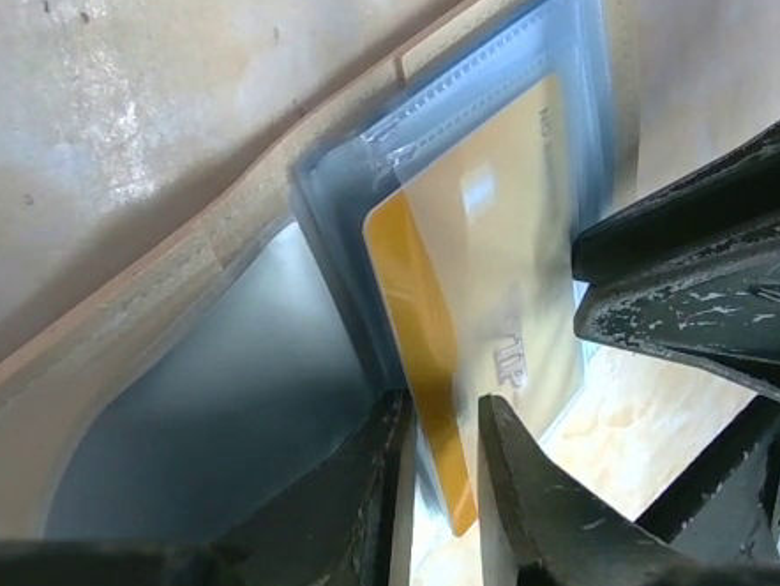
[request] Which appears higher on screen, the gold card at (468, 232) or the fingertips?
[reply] the gold card at (468, 232)
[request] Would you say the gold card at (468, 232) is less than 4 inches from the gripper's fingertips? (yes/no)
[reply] yes
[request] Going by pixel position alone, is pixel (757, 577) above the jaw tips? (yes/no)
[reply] no
